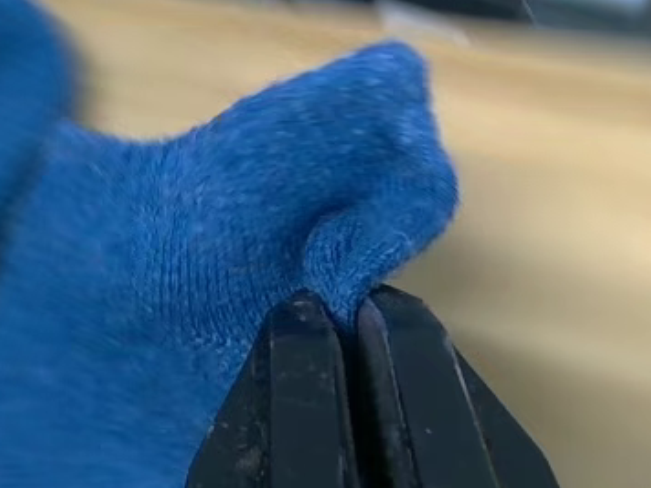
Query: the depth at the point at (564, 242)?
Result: About 126 millimetres from the camera.
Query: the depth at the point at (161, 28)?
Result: About 150 millimetres from the camera.
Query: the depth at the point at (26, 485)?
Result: About 111 millimetres from the camera.
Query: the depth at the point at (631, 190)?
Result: About 130 millimetres from the camera.
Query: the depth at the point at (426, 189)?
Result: About 100 millimetres from the camera.
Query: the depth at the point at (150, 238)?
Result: About 115 millimetres from the camera.
